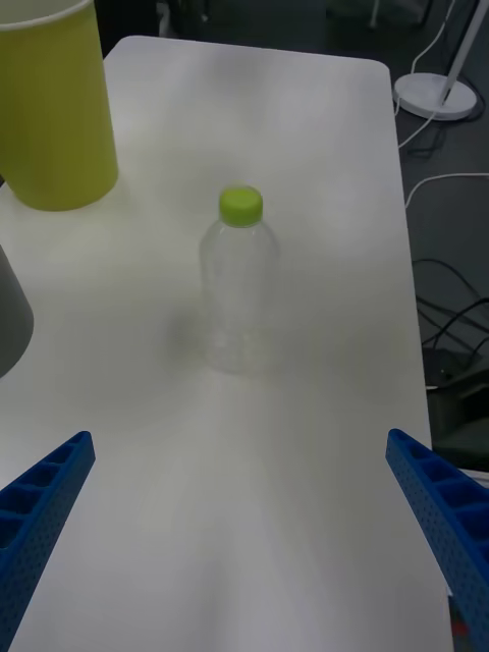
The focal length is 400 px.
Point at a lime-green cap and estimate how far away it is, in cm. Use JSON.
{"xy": [238, 207], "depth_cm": 27.3}
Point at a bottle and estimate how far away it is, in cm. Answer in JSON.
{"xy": [238, 263], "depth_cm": 30.0}
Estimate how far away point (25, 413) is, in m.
0.399
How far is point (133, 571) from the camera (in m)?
0.328
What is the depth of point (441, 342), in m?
1.337
